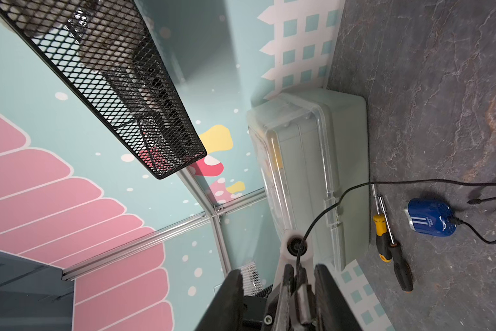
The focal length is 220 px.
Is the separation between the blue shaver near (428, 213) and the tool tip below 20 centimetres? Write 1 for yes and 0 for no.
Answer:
0
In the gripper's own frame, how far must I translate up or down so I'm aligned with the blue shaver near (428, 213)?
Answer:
12.9 centimetres down
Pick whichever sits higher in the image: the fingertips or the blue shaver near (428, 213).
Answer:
the blue shaver near (428, 213)
